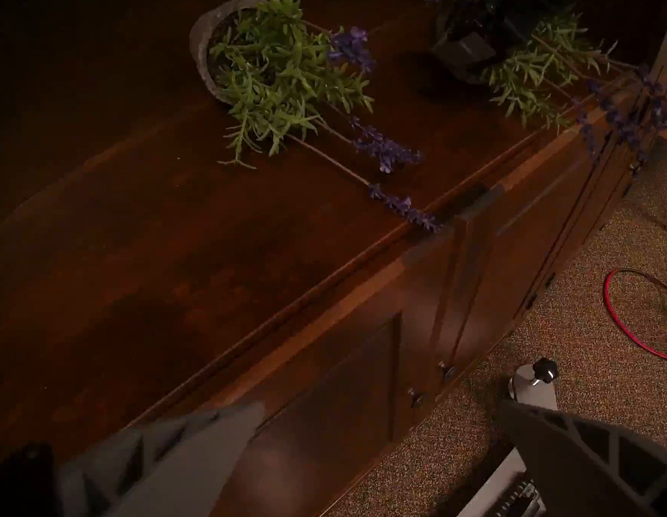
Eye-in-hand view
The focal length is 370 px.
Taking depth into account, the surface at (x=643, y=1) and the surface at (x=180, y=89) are 565 millimetres apart.
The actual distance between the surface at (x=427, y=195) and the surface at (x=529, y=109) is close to 168 millimetres.
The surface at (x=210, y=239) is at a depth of 272 millimetres.
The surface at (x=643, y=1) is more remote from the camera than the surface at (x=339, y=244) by 110 millimetres.
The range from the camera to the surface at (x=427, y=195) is 280 millimetres.
